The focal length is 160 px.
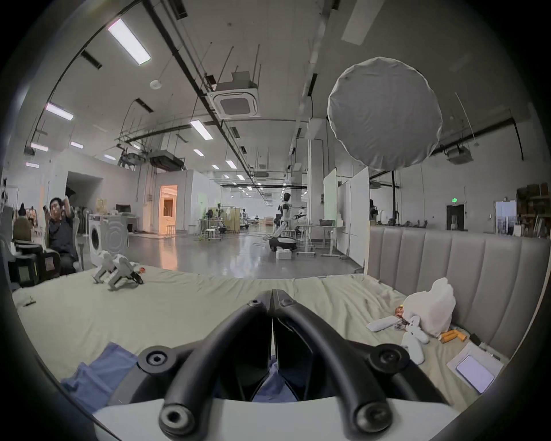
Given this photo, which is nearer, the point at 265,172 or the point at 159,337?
the point at 159,337

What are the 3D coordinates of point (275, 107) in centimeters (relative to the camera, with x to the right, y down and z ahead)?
(0.8, -409.4, 500.5)

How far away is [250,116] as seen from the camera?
3296 mm

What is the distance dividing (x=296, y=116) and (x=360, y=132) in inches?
221.59

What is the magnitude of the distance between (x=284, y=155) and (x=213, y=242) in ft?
17.702

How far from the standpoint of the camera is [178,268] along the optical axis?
252.4 centimetres

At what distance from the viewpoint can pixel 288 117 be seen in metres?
5.513

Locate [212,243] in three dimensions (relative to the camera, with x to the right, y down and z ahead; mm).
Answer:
(-2057, 744, 5005)

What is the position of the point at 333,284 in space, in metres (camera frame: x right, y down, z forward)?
(0.341, 0.378, 0.881)

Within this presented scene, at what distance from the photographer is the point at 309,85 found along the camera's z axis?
3.226 meters

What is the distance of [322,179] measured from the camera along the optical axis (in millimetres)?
5853

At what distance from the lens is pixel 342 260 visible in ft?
10.774

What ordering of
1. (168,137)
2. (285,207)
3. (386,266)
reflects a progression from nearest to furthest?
(386,266), (285,207), (168,137)

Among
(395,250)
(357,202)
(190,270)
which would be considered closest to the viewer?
(395,250)

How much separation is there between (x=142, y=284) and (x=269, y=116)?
658.4cm

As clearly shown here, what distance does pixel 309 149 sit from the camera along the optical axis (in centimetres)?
595.4

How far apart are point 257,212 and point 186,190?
11.201 ft

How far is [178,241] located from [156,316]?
5.221 m

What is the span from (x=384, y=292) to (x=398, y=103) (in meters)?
1.144

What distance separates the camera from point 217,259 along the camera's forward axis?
3.344 m

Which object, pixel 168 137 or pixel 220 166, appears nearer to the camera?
pixel 168 137

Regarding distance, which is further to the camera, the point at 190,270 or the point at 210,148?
the point at 210,148

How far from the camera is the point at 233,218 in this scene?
7112 mm
